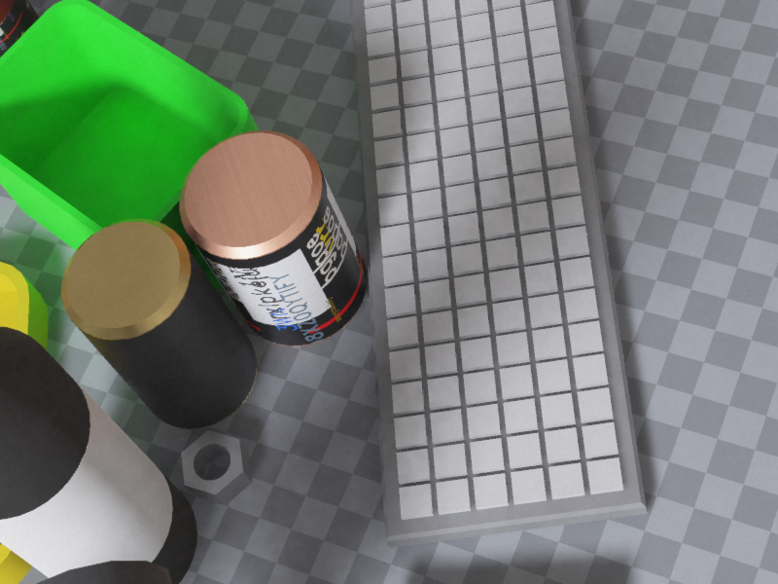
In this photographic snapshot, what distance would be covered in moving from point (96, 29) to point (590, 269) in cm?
32.0

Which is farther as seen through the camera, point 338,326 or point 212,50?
point 212,50

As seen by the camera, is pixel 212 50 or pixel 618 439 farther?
pixel 212 50

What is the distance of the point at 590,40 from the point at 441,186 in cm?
13.1

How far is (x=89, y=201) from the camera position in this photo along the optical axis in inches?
36.35

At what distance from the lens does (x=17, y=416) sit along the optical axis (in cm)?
63.4

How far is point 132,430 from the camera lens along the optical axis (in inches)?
33.50

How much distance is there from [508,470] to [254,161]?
20.1 cm

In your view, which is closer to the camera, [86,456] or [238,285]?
[86,456]

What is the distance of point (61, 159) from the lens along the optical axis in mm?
942

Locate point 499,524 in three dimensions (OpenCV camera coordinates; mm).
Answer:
(55, 115, 769)

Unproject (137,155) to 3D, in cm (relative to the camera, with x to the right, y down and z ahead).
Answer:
(-15.1, -8.2, 93.2)

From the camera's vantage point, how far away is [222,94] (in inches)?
32.84

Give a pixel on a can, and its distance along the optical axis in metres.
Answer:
[274,237], 0.757 metres

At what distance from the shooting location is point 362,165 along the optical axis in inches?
34.74

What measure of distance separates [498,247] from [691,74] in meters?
0.16

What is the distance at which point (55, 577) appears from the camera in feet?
1.57

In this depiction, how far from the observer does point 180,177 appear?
36.13 inches
